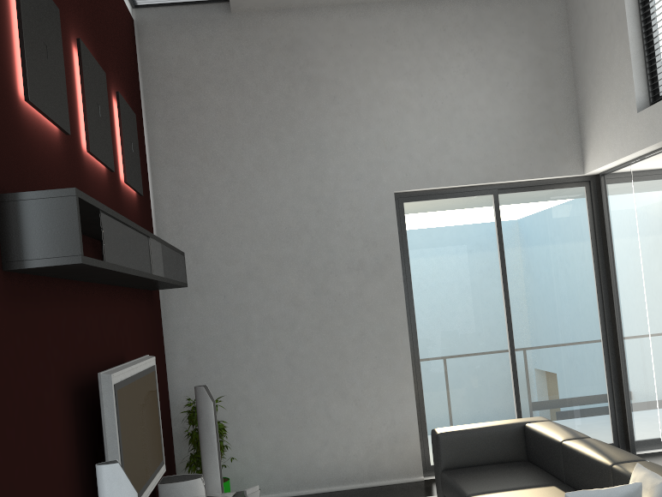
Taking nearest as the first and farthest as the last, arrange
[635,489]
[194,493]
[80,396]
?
1. [635,489]
2. [80,396]
3. [194,493]

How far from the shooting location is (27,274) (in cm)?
326

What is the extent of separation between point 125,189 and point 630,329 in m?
4.63

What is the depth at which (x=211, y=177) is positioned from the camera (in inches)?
277

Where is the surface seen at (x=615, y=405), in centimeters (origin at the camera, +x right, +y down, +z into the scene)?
(274, 152, 727)

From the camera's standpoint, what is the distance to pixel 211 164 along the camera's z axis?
706 cm

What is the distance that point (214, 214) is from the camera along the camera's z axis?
7.02 meters

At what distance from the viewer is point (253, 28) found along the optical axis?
23.6 ft

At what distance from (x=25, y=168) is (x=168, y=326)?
145 inches

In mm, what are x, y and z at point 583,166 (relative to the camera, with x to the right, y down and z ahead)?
(2420, -781, 7312)

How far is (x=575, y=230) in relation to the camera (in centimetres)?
739

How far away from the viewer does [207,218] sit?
7016 mm

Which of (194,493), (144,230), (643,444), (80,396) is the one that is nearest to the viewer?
(80,396)

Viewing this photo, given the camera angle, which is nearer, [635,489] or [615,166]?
[635,489]

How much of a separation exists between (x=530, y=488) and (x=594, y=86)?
3792 millimetres

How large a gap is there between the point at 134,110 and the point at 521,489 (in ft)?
14.3

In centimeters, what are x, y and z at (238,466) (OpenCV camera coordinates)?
(-84, 199, 686)

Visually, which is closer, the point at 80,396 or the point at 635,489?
the point at 635,489

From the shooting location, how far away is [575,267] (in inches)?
290

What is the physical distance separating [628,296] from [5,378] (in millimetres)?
5705

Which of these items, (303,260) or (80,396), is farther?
(303,260)

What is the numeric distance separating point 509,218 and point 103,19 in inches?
159

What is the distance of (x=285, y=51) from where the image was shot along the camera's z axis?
7187 millimetres
